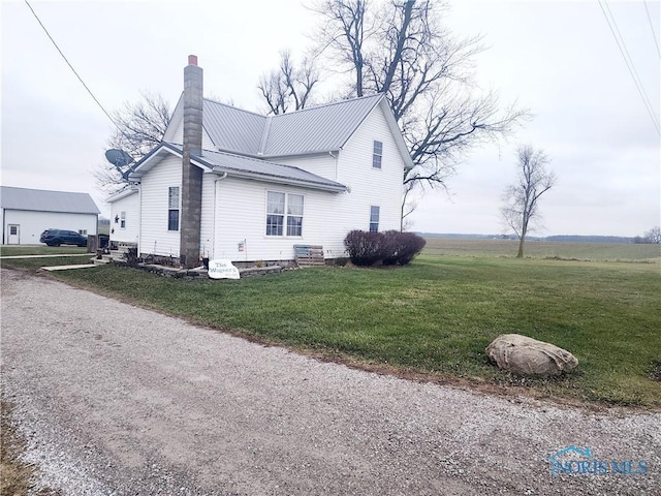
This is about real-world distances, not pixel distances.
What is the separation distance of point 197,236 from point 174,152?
111 inches

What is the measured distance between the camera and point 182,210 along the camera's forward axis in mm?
12656

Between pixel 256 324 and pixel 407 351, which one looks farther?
pixel 256 324

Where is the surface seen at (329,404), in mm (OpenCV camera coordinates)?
(-5, 1538, 4004)

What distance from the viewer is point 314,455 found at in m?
3.07

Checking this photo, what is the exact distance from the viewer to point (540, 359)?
196 inches

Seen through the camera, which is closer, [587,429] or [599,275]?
[587,429]

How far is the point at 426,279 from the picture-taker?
13469 mm

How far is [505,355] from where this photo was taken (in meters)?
5.16

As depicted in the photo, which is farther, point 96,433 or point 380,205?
point 380,205

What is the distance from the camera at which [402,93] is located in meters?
26.0

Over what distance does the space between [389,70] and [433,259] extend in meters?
12.3

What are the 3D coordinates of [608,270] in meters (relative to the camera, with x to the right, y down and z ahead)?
(14.82, 1.18, 21.69)

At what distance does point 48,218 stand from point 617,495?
51429 mm

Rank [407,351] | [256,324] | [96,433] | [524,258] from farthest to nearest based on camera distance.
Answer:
[524,258]
[256,324]
[407,351]
[96,433]

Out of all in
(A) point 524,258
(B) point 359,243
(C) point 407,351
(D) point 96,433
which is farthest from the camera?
(A) point 524,258

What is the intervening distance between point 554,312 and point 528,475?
6.50 m

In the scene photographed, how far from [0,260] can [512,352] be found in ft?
70.8

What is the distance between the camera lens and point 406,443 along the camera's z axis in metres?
3.28

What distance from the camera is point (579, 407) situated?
13.5 feet

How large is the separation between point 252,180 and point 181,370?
9.21m

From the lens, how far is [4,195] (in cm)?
4131

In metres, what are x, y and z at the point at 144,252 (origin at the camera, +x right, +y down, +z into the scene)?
(-6.85, 0.17, 14.96)
